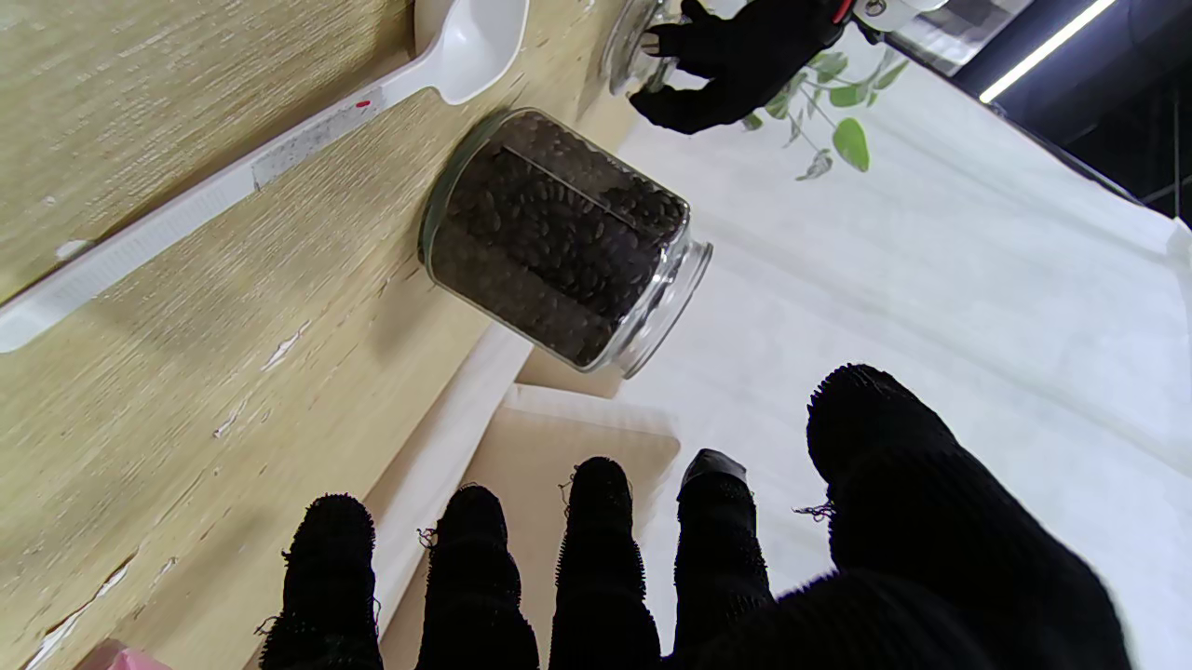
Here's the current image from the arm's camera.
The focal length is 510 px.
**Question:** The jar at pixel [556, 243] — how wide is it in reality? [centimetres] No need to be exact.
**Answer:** That'd be about 14 cm.

